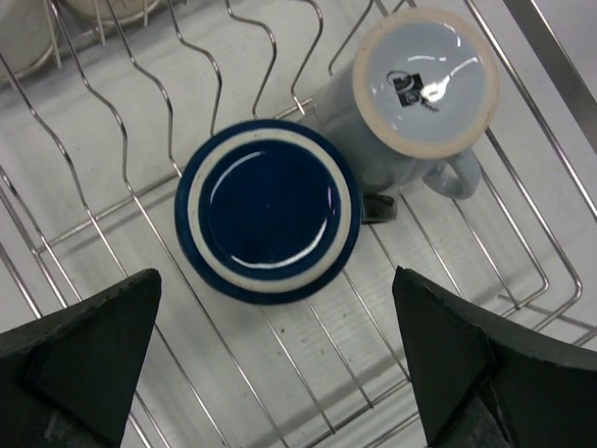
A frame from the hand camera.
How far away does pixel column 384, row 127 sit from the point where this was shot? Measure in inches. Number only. 6.6
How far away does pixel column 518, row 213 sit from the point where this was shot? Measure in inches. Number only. 11.8
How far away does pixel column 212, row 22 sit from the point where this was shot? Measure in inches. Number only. 11.3
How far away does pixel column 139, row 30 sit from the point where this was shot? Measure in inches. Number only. 11.0
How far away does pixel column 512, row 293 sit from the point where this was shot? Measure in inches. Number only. 11.6
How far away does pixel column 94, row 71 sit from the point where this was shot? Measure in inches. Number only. 10.8
